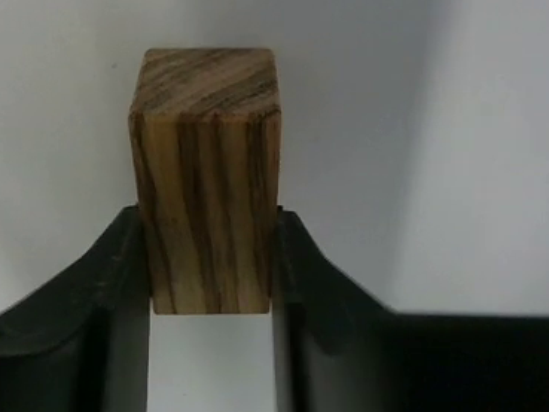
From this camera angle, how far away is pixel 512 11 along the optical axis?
0.428 feet

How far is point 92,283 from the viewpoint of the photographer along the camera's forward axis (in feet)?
0.316

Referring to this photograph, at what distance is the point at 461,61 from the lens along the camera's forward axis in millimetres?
138

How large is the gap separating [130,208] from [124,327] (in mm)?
61

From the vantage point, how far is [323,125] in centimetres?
14.8

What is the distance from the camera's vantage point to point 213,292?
139 millimetres

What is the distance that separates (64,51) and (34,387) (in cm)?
10.1

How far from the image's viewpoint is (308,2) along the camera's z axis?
4.96 inches

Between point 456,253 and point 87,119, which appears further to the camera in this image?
point 456,253

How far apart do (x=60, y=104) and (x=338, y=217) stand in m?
0.082

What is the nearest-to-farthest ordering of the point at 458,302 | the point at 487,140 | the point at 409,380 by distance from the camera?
the point at 409,380 → the point at 487,140 → the point at 458,302

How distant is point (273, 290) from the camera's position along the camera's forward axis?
0.095 meters

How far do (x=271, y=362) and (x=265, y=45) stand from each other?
0.087 metres

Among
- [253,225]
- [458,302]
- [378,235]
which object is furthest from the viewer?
[458,302]

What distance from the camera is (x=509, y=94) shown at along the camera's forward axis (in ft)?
0.477

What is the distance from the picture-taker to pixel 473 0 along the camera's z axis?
0.421 feet

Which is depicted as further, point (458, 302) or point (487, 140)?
point (458, 302)

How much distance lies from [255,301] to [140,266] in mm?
44

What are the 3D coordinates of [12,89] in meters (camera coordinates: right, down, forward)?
(-0.063, -0.028, 0.135)

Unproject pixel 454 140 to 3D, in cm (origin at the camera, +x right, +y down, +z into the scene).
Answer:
(4.7, -1.7, 15.4)

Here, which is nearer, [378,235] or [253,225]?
[253,225]

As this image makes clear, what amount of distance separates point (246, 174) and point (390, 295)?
9.4 centimetres

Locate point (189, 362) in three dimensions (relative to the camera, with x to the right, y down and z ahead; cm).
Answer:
(-3.1, 5.6, 21.4)
